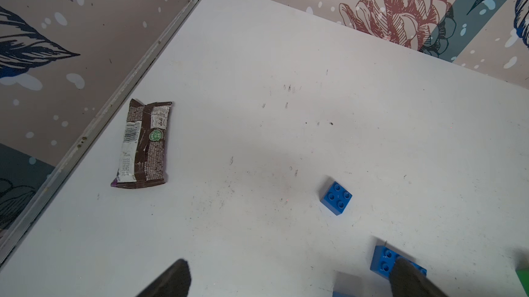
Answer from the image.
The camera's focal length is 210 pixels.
Q: Lateral offset direction of the brown snack wrapper at <143, 143> relative to the TCP: left or right? Format: JSON
A: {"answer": "left"}
Q: please estimate depth for the brown snack wrapper at <143, 143>
Report lengths in inches. Format: JSON
A: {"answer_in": 11.1}
